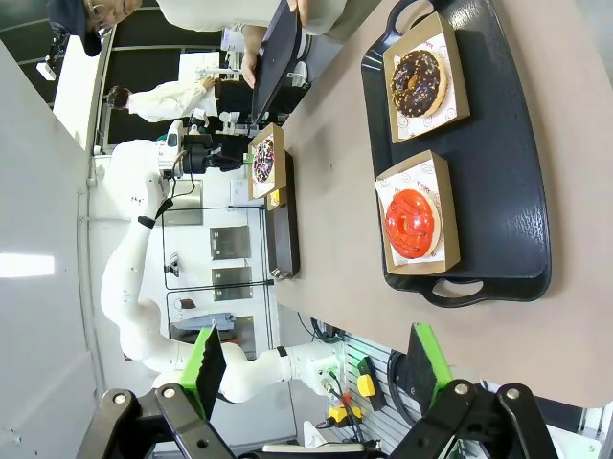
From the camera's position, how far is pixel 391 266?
469 millimetres

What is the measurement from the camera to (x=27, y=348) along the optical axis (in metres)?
1.908

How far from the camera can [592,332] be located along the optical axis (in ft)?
0.748

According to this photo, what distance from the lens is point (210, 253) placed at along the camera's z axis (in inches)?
160.20

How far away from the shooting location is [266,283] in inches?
167.08

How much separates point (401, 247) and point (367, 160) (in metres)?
0.217

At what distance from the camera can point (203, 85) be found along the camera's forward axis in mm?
2203

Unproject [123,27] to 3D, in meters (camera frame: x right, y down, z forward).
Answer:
(-2.532, -2.832, 3.592)

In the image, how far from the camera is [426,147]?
0.437 m

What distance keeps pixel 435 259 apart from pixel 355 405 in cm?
76.0

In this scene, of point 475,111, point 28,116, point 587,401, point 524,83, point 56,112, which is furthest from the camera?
point 56,112

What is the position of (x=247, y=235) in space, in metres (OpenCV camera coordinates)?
(-0.780, -0.018, 4.226)

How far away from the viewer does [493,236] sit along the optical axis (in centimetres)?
34.1

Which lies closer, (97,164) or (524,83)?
(524,83)

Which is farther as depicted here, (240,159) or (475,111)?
(240,159)

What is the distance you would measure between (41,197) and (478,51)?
3.246 m

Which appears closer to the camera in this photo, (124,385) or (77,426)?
(77,426)

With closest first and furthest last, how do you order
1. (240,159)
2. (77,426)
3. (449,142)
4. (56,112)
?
(449,142) → (240,159) → (77,426) → (56,112)

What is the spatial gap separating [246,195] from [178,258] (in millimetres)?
1142

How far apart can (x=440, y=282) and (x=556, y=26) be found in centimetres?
33.4

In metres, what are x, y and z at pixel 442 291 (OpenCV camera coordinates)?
(0.165, 0.068, 0.415)

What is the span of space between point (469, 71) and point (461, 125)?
2.66 inches

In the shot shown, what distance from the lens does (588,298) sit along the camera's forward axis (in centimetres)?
23.5
